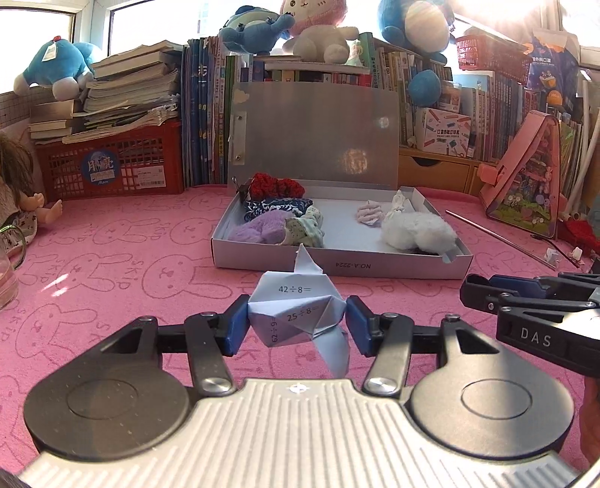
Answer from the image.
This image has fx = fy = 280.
Is the crumpled white scrap at 398,203 more remote from the camera than the shallow white box at 338,263?
(1) No (2) Yes
(2) Yes
Tell me: the surface at 218,100 or the surface at 77,224, which is nearer the camera?
(1) the surface at 218,100 (2) the surface at 77,224
(2) the surface at 77,224
How far from the camera would you say the red crocheted scrunchie at 276,187 is?
(1) 195 millimeters (2) 423 millimeters (3) 90 millimeters (4) 918 millimeters
(2) 423 millimeters
